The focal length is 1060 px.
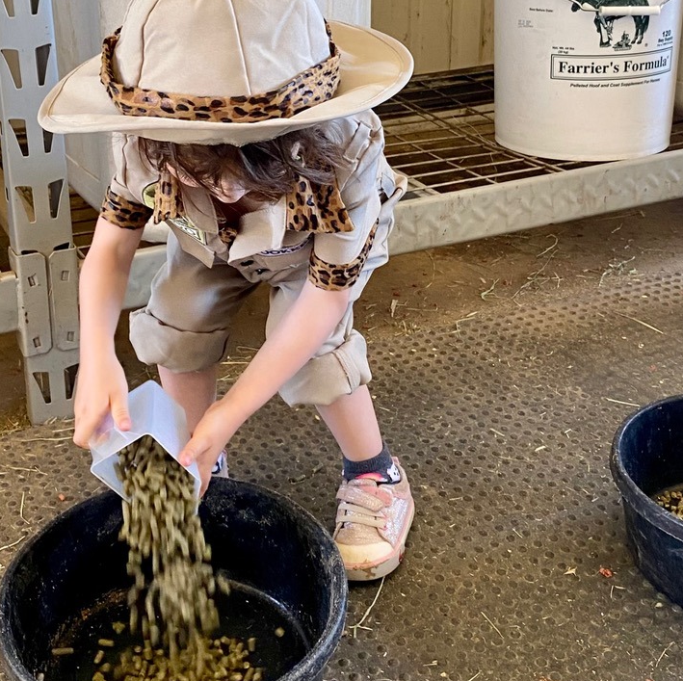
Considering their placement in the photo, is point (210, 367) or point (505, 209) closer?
point (210, 367)

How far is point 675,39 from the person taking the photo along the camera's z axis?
1.86m

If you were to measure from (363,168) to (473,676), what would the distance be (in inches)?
20.7

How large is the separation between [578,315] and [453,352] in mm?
272

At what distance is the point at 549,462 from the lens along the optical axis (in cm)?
143

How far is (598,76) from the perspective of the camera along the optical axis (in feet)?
5.98

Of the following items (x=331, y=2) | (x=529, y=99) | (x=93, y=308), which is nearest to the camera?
(x=93, y=308)

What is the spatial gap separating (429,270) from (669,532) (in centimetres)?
107

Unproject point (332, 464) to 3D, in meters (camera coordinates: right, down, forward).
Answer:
(-0.01, 0.17, 1.43)

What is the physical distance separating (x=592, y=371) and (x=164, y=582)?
2.77ft

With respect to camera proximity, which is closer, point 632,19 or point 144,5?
point 144,5

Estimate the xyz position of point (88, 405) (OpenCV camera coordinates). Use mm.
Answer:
(-226, 59, 958)

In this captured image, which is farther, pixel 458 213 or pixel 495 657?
pixel 458 213

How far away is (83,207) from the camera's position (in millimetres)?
1810

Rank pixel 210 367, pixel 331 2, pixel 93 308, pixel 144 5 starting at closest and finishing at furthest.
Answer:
pixel 144 5
pixel 93 308
pixel 210 367
pixel 331 2

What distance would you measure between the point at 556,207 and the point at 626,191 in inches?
6.0

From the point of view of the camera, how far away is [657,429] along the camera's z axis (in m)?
1.29

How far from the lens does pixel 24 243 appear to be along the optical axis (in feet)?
4.67

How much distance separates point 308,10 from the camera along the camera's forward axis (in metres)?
0.91

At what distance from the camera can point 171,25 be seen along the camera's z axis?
2.84 ft

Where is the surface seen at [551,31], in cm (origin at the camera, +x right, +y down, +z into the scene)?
(36, -53, 181)

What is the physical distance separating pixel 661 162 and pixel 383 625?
109cm

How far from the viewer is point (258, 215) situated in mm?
997
